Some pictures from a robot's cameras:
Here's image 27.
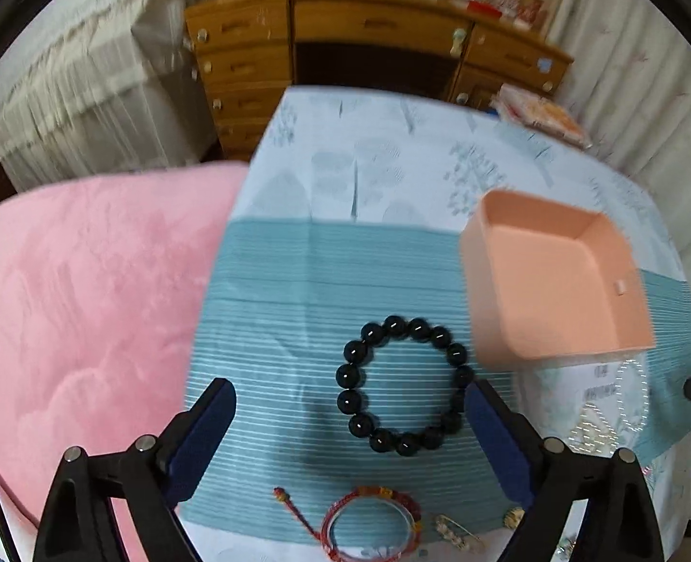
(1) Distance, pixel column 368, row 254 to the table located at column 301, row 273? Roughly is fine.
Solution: approximately 5 centimeters
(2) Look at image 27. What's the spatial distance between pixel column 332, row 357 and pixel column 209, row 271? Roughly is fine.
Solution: approximately 23 centimeters
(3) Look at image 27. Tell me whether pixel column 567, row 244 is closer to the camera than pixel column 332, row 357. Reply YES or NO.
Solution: NO
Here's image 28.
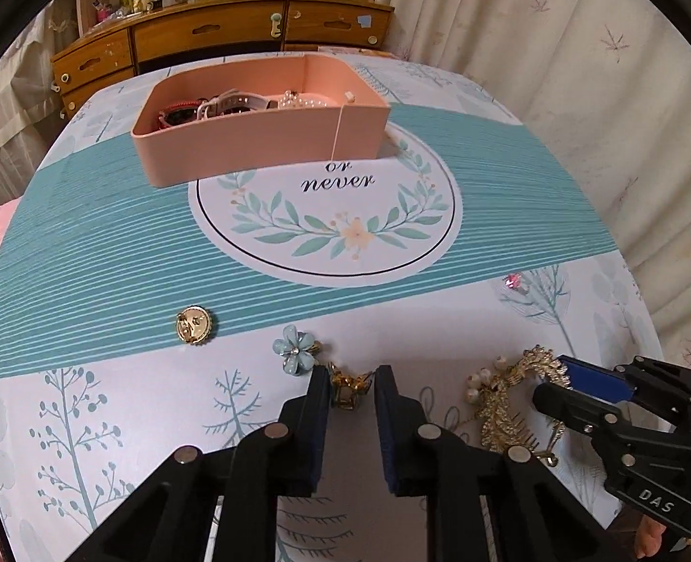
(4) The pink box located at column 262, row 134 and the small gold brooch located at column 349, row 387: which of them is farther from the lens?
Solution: the pink box
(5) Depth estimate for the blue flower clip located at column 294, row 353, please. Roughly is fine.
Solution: approximately 13 centimeters
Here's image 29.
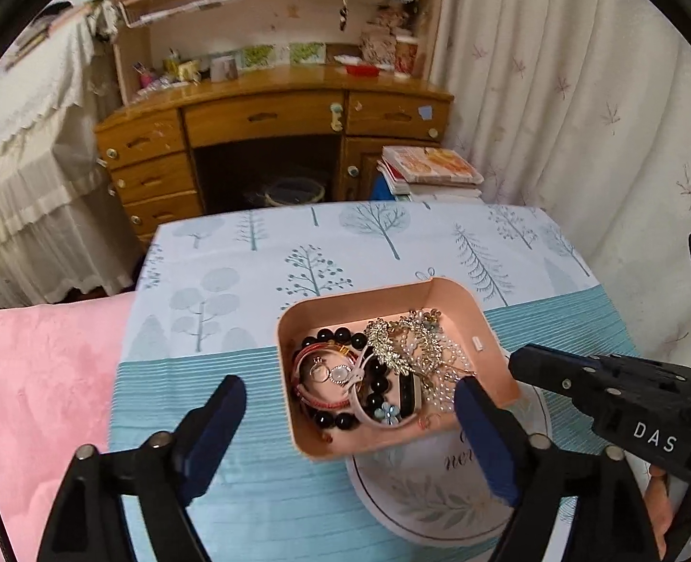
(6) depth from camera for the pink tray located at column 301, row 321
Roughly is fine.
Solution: approximately 25 centimeters
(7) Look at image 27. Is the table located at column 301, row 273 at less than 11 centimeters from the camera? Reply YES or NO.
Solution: NO
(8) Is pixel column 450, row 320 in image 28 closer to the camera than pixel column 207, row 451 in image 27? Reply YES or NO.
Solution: NO
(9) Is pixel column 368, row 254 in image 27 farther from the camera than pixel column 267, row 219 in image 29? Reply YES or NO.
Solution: NO
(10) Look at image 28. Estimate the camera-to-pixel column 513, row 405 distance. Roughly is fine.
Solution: approximately 14 centimeters
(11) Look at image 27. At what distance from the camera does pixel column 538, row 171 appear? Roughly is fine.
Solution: approximately 28 centimeters
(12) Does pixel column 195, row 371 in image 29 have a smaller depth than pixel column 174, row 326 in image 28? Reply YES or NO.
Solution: NO
